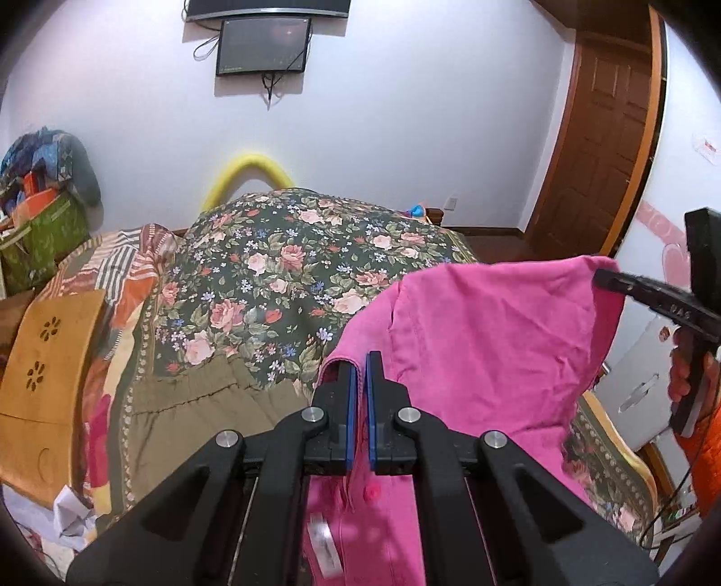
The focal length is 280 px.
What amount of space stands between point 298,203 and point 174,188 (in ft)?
3.155

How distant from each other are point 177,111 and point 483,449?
1.467 meters

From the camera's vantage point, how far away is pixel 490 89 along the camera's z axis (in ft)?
4.117

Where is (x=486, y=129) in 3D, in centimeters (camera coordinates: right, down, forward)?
(81.3, -105.2, 145.3)

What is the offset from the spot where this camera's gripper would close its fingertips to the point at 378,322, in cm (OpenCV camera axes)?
(0.9, -1.8, 1.7)

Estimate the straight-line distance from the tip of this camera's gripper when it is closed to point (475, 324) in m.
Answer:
0.111

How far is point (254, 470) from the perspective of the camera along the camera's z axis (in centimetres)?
6.0

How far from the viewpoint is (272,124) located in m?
1.093

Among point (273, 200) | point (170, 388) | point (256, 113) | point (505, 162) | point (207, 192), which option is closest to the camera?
point (170, 388)

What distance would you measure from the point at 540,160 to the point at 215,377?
2489mm

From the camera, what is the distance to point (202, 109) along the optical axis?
0.905m

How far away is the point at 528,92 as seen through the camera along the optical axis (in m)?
1.314

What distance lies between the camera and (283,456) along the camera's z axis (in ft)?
0.200

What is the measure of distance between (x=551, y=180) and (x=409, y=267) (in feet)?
6.692

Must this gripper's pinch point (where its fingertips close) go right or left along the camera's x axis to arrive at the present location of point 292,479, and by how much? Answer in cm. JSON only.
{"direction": "left", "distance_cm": 1.7}

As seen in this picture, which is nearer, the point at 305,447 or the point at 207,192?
the point at 305,447

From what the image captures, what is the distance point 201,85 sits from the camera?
2.712ft

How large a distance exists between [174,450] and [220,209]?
585 millimetres

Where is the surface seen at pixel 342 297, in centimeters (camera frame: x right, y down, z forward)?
(-3.1, 1.1, 44.5)

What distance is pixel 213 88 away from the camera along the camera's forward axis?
33.90 inches

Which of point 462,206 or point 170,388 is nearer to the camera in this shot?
point 170,388

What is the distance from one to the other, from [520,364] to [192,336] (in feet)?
1.451

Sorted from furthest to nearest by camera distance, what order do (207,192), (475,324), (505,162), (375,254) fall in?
1. (505,162)
2. (207,192)
3. (375,254)
4. (475,324)

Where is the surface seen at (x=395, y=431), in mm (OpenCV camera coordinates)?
(10, 41, 74)

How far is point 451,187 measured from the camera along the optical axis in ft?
5.535

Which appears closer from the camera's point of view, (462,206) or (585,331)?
(585,331)

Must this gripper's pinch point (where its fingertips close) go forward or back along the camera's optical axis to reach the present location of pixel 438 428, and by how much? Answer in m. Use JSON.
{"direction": "back", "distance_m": 0.059}
